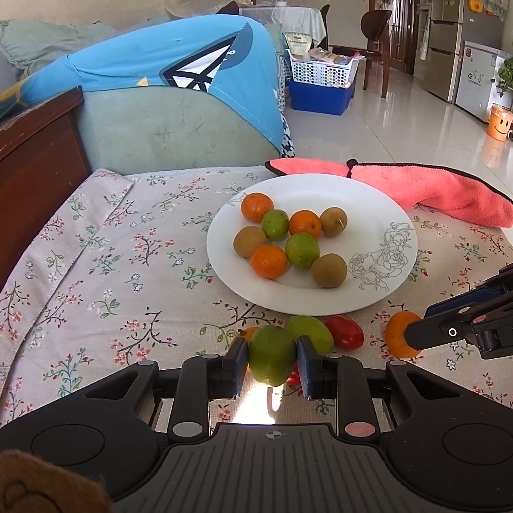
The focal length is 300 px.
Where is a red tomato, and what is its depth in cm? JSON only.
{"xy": [345, 332], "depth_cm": 20.0}
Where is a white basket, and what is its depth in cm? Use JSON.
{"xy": [322, 71], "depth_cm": 139.8}
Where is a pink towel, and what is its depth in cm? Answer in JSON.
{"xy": [452, 193], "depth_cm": 31.4}
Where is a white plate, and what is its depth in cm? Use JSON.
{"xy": [376, 252], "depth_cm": 26.8}
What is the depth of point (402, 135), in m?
1.422
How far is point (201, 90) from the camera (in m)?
0.337
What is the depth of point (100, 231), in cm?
33.4
